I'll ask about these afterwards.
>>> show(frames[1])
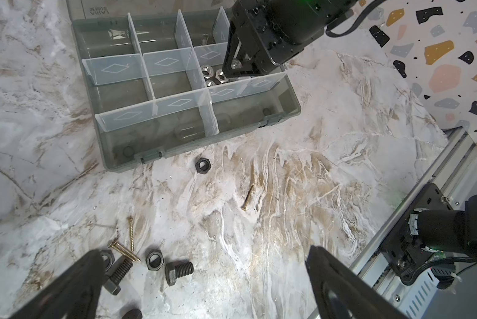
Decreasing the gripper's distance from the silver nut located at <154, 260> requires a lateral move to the left.
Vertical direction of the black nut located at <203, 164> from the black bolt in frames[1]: up
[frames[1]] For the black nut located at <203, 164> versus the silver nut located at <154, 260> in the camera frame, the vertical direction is up.
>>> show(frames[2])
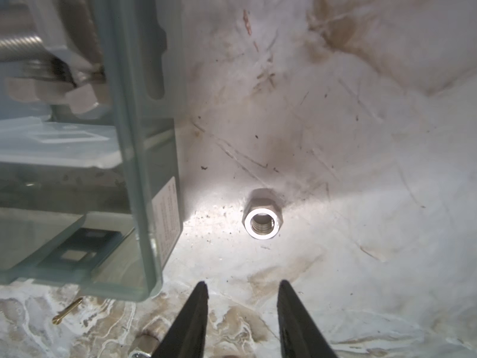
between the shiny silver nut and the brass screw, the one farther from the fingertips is the brass screw.
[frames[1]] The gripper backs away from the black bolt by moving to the right.
